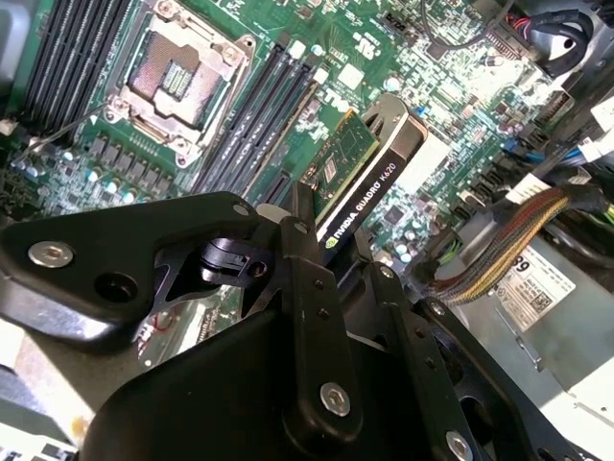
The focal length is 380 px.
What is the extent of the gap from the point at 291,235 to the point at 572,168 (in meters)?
0.21

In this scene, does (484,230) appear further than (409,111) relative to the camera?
Yes

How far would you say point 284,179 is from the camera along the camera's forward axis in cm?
27.2

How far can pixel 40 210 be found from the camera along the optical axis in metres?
0.29

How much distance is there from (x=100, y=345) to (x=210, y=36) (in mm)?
228

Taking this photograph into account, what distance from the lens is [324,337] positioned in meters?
0.08

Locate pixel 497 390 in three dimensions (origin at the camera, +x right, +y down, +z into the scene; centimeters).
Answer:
(4.7, 3.9, 9.2)

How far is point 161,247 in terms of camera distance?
80mm

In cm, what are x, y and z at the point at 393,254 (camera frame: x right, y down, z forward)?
(7.0, 1.9, 30.1)

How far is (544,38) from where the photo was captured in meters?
0.24

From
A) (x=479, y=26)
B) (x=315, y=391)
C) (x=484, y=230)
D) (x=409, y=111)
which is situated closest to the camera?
(x=315, y=391)

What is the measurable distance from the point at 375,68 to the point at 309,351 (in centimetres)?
22.4

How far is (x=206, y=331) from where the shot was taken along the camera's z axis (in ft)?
0.97

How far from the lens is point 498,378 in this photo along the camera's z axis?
96mm

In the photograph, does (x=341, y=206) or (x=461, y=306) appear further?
(x=461, y=306)

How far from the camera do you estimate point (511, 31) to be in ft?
0.78

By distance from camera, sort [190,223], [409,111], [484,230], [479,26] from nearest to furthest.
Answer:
[190,223]
[409,111]
[479,26]
[484,230]

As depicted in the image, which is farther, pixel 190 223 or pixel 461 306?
pixel 461 306

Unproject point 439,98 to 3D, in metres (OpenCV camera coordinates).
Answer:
(0.091, -0.089, 0.255)

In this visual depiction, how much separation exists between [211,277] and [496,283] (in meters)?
0.18

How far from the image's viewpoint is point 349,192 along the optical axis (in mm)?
126

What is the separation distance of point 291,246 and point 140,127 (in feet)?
0.67
